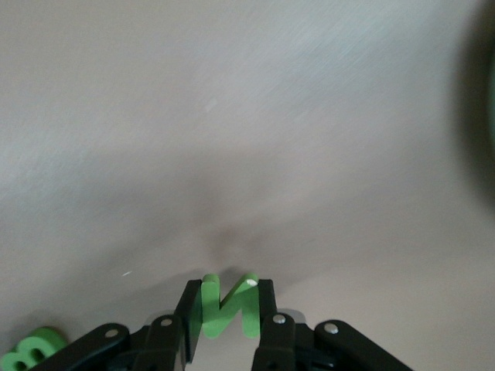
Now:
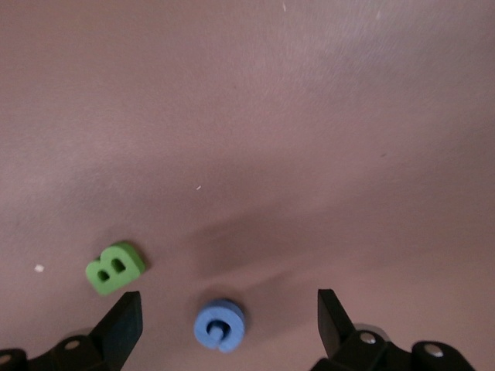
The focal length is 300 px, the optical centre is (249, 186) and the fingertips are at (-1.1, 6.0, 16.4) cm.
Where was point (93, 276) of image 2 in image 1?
[8, 368]
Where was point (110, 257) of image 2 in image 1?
[28, 348]
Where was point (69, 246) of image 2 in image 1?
out of view
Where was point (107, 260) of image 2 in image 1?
[26, 351]
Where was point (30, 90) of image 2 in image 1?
out of view
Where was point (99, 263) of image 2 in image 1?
[16, 354]
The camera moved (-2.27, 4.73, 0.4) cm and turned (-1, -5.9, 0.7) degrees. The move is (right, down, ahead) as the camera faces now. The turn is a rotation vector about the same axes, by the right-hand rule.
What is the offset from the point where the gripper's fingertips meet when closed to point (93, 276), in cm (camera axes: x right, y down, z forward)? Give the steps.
Same point in image 1: (8, 368)
Lens distortion: small
Corrected for the turn = (8, 368) rotated by (1, 5.9, -0.7) degrees = (59, 351)
Shift in y = 351 - 276 = 75 px
Pixels from centre = 351 - 186 = 165 px
Depth = (focal length × move down - pixels from centre × move ahead) / shift = (300 × 4.73 - 165 × 0.4) / 75 = (1419 - 66) / 75 = 1353 / 75 = 18.0 cm
Right of the camera = (x - centre x) × depth / focal length = (93 - 249) × 18.0 / 300 = -9.4 cm
Down from the camera = (y - centre y) × depth / focal length = (276 - 186) × 18.0 / 300 = 5.4 cm
From the fingertips = (right, down, depth) - fingertips = (-9.4, 5.4, 18.0) - (-1.1, 6.0, 16.4) = (-8.3, -0.6, 1.6) cm
Between the fingers? no
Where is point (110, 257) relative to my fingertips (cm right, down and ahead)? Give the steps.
Same point in image 1: (28, 348)
Lens distortion: small
Corrected for the turn = (28, 348) rotated by (1, 5.9, -0.7) degrees = (76, 333)
Shift in y = 333 - 257 = 76 px
Pixels from centre = 333 - 186 = 147 px
Depth = (focal length × move down - pixels from centre × move ahead) / shift = (300 × 4.73 - 147 × 0.4) / 76 = (1419 - 58.8) / 76 = 1360.2 / 76 = 17.9 cm
Right of the camera = (x - centre x) × depth / focal length = (110 - 249) × 17.9 / 300 = -8.3 cm
Down from the camera = (y - centre y) × depth / focal length = (257 - 186) × 17.9 / 300 = 4.2 cm
From the fingertips = (right, down, depth) - fingertips = (-8.3, 4.2, 17.9) - (-1.1, 6.0, 16.4) = (-7.2, -1.8, 1.5) cm
Between the fingers? no
